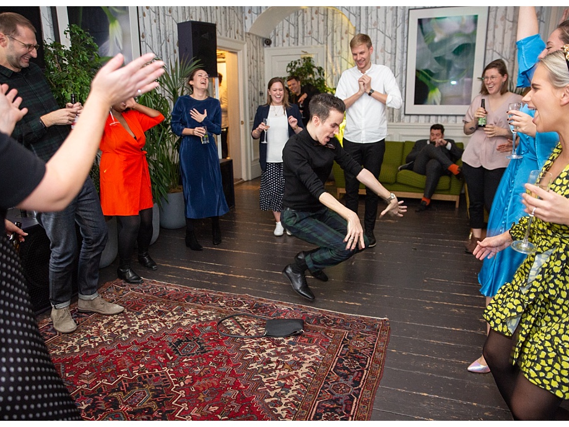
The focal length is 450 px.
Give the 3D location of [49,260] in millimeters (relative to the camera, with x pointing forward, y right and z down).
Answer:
(2741, -1410, 283)

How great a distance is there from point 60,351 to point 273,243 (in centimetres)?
223

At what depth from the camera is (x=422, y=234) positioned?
4570 millimetres

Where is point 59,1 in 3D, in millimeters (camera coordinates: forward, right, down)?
(3484, -1717, -1618)

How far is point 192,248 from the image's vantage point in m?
4.21

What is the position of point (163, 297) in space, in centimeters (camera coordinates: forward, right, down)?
(318, -84, 58)

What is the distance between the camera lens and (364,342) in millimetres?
2543

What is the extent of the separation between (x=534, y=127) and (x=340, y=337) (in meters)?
1.48

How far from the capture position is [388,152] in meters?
6.53

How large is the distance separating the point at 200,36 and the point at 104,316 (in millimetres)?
3347

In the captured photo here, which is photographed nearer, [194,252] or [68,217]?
[68,217]

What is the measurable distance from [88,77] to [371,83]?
237 cm

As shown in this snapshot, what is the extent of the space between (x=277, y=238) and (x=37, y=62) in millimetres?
2495

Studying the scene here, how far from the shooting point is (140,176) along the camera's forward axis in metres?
3.36

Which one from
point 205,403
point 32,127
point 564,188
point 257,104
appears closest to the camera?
point 564,188

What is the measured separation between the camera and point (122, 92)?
3.35 ft

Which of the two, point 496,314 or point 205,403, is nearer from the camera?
point 496,314

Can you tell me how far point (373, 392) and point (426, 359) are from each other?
1.40ft

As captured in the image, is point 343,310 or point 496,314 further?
point 343,310

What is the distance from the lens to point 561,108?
58.1 inches

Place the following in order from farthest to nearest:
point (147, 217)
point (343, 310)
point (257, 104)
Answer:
point (257, 104) > point (147, 217) > point (343, 310)

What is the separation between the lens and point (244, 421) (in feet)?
6.31

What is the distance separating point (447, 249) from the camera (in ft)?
13.5
